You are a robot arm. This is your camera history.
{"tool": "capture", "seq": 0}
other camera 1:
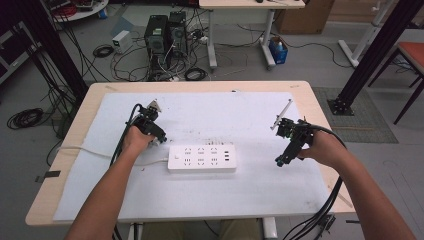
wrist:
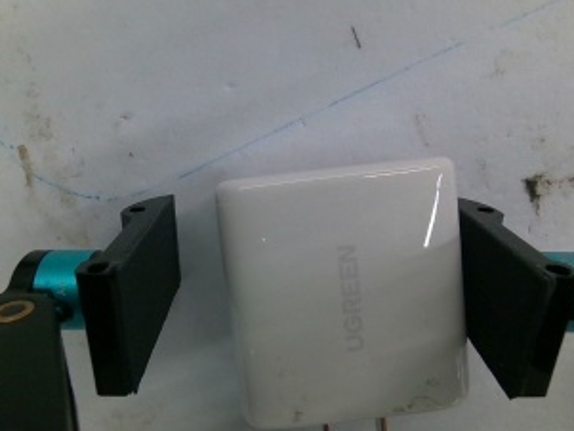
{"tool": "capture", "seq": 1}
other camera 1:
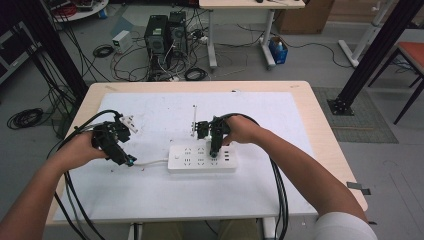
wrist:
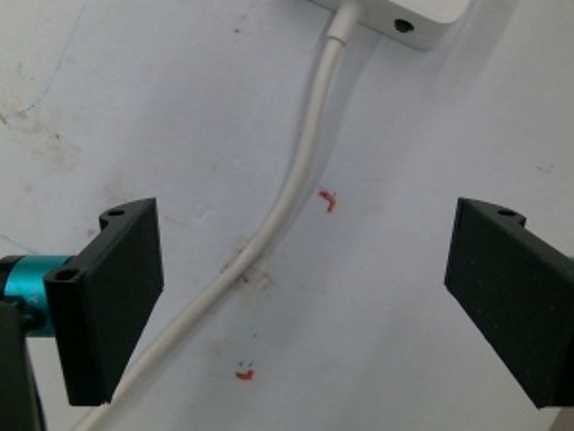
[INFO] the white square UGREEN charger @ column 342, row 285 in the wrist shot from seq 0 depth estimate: 78 millimetres
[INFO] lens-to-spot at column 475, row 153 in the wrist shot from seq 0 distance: 104 millimetres
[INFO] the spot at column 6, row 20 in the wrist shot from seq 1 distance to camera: 203 millimetres
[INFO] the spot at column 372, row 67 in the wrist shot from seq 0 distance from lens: 101 millimetres
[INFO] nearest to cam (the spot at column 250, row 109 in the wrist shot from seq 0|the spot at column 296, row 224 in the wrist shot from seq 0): The spot at column 296, row 224 in the wrist shot from seq 0
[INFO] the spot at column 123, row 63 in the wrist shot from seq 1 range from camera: 202 millimetres
